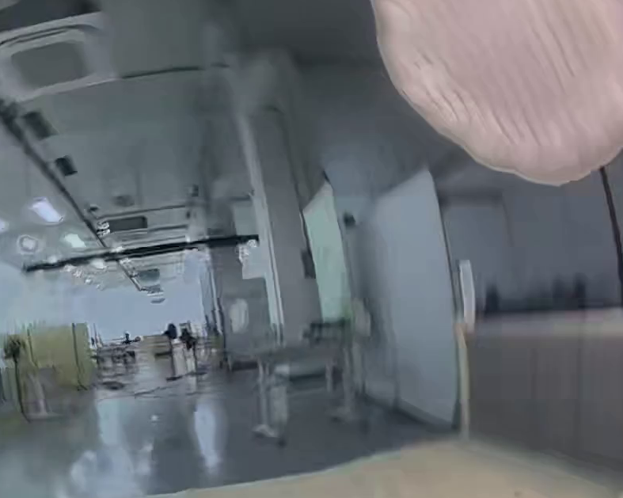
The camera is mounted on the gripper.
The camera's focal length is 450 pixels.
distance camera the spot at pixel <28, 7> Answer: 2739 mm
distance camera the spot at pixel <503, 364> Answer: 1298 mm
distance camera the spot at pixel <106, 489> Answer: 2341 mm
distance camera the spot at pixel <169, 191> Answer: 7893 mm
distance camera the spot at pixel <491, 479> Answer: 1024 mm
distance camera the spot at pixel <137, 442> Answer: 3531 mm
